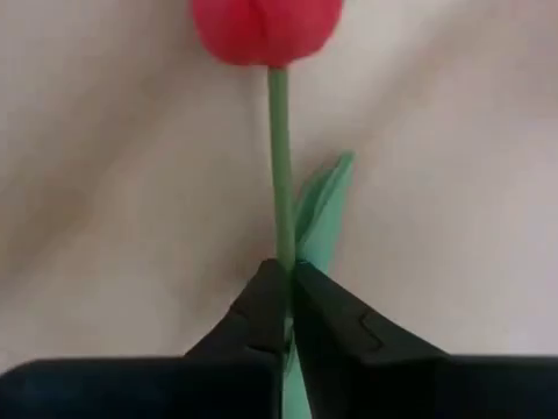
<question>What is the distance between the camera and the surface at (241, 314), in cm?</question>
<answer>It's roughly 7.1 cm from the lens.</answer>
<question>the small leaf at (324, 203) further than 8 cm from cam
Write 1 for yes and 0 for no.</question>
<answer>1</answer>
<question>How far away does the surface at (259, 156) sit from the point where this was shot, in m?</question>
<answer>About 0.101 m.</answer>
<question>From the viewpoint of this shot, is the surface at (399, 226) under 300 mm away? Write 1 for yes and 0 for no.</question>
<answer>1</answer>
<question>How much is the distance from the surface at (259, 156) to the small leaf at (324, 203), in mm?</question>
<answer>Estimated: 23 mm.</answer>
